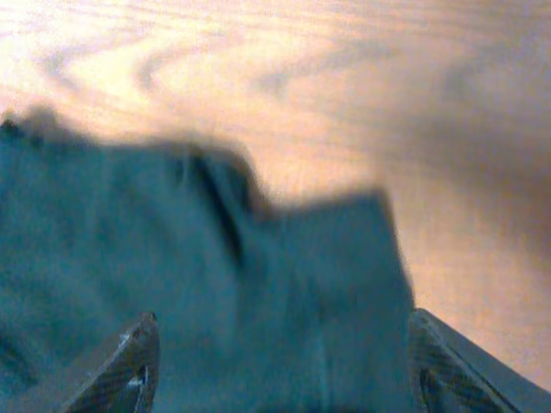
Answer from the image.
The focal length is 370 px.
fingertip advance needed to reach the fabric seen at (80,234):
175 millimetres
the fabric seen at (80,234) lateral position vs fingertips:
153 millimetres left
